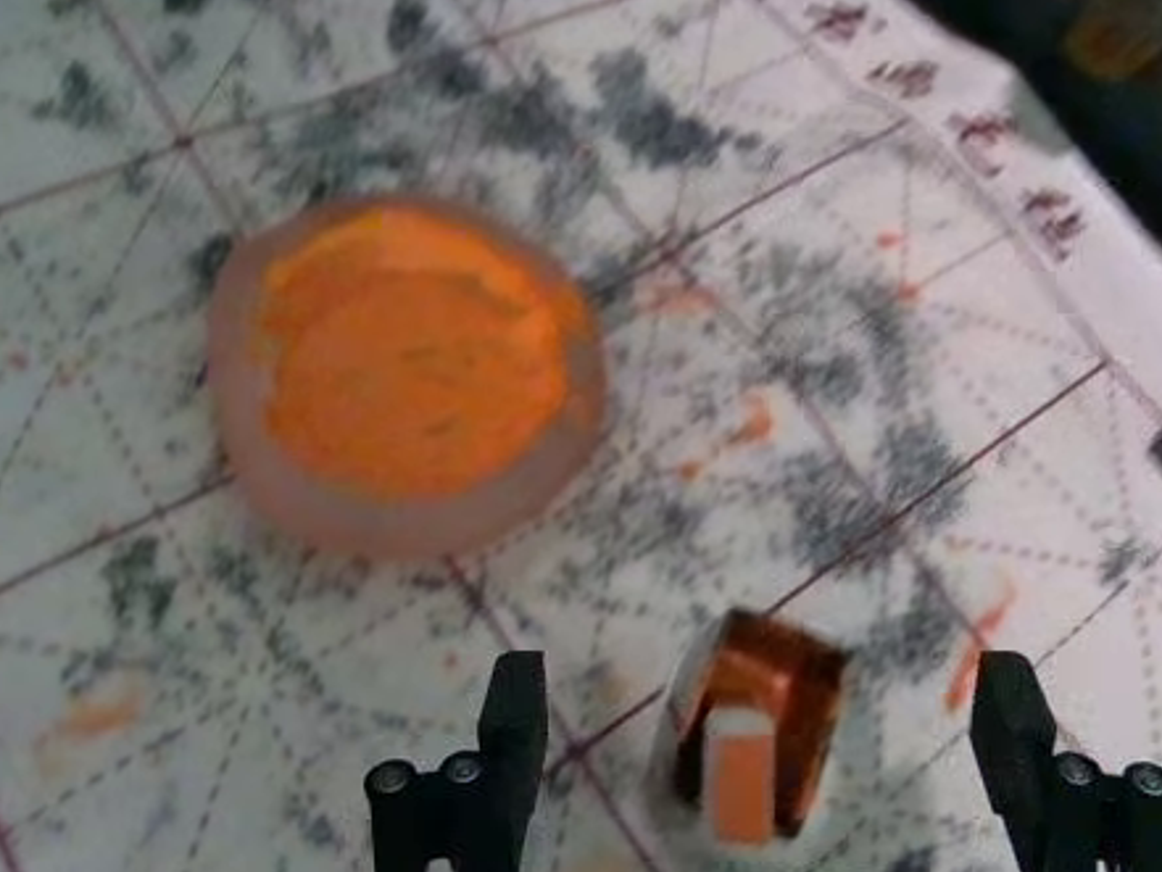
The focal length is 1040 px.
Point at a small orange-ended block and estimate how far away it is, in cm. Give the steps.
Position in the image: (739, 783)
Edge pixels: (736, 844), (741, 707)
Size in pixels = sqrt((741 - 736)**2 + (844 - 707)**2) = 137 px
True size ~ 2.0 cm
Distance from the camera = focal length * true size / size in pixels = 1040 * 2.0 / 137 = 15.2 cm
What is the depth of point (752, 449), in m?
0.270
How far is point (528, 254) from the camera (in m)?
0.276
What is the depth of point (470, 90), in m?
0.322
